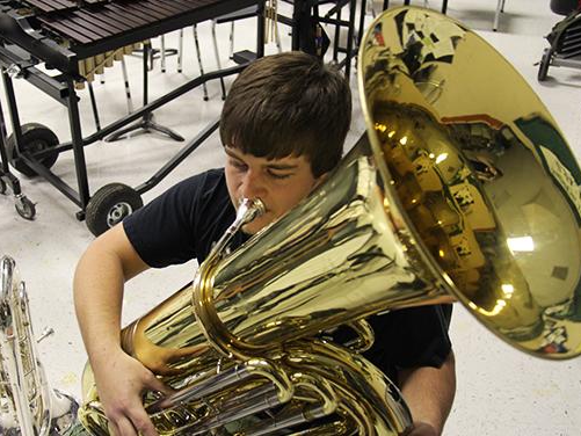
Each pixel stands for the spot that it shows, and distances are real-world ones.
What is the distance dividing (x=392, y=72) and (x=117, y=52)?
1.98 meters

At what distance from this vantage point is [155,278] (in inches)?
88.3

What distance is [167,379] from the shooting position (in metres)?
0.97

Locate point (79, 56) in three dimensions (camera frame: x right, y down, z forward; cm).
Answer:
(-64, -49, 200)

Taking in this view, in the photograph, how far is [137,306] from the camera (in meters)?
2.12

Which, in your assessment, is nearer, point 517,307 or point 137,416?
point 517,307

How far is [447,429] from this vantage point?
69.9 inches

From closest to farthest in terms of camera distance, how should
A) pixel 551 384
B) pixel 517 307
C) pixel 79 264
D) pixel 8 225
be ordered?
1. pixel 517 307
2. pixel 79 264
3. pixel 551 384
4. pixel 8 225

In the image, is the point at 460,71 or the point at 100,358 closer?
the point at 460,71

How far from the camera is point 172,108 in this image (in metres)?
3.34

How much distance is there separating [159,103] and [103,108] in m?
0.61

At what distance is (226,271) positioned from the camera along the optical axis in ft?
2.71

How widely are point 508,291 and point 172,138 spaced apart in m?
2.45

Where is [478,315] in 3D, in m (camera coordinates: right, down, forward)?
(0.18, 0.09, 0.64)

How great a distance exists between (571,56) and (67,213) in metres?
2.78

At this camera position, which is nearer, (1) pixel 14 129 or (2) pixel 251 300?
(2) pixel 251 300

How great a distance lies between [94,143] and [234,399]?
2.27 metres

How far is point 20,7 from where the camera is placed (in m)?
2.22

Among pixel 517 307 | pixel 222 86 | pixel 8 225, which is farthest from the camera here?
pixel 222 86

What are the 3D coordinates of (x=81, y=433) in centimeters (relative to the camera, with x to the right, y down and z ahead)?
(-39, 41, 125)

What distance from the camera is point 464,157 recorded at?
2.86 feet

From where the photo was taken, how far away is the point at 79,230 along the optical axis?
2.45m

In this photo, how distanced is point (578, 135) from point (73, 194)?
92.2 inches
